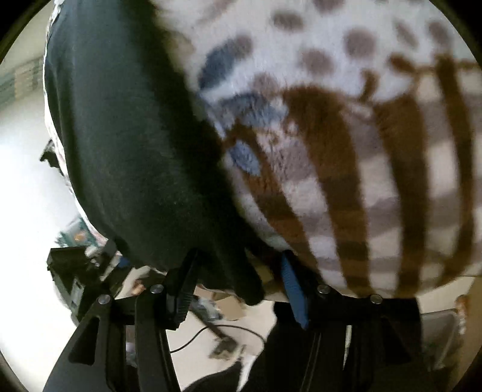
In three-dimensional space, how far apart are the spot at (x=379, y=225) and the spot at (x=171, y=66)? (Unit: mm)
119
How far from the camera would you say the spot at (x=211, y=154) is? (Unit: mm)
89
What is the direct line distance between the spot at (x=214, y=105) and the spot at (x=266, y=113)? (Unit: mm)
25
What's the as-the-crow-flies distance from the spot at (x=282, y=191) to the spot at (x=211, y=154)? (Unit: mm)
38
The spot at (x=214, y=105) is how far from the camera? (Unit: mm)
73
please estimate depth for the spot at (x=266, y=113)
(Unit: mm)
63
